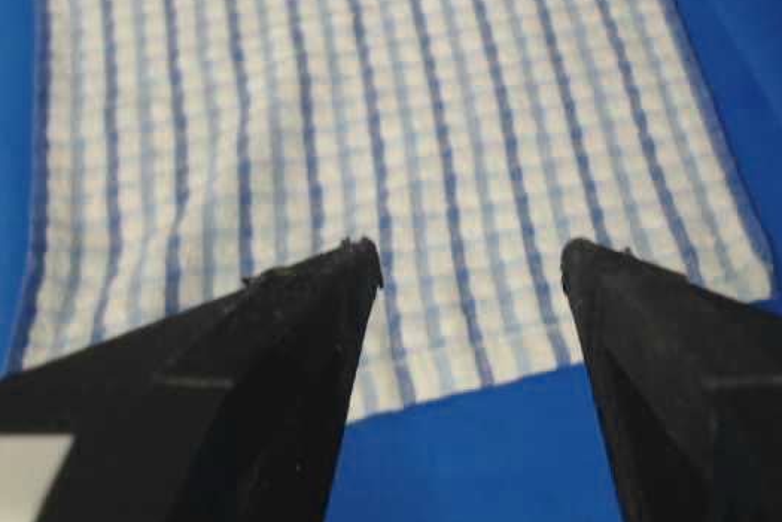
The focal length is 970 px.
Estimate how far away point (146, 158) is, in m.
0.386
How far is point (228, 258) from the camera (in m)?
0.358
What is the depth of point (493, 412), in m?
0.327
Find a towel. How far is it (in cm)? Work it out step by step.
Location: (420, 48)
Opposite edges: (36, 132), (721, 132)
Span in pixels = 721 - 36 = 685 px
Physical span ≈ 27.7 cm
Depth = focal length × physical span / span in pixels = 970 × 27.7 / 685 = 39.2 cm
